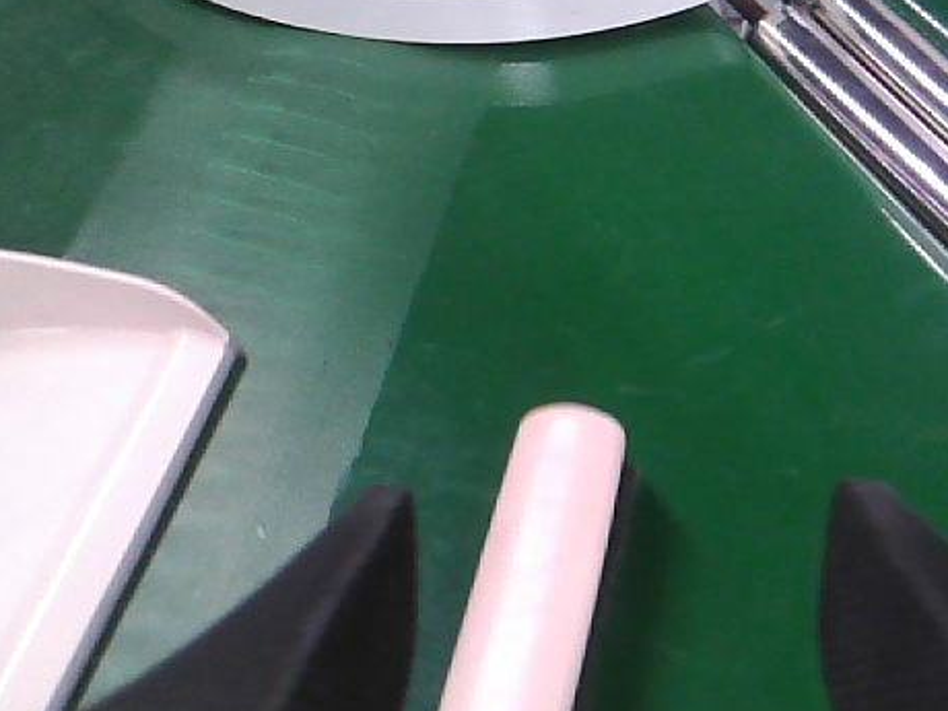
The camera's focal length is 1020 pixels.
Which way should you move, and how far in each direction, so you point directly at the broom?
Left 2.7 cm / down 12.9 cm.
how far forward must the claw go to be level with the broom
15.0 cm.
